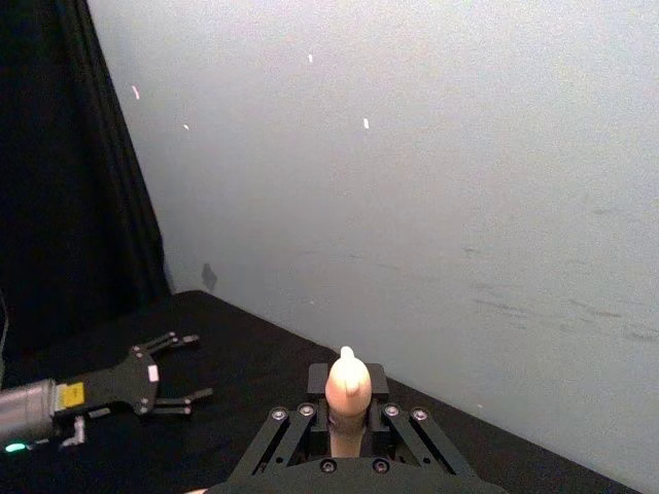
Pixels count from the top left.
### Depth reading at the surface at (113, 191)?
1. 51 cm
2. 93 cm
2

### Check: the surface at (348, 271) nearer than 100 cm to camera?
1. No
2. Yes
2

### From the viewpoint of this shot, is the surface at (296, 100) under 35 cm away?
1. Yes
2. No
2

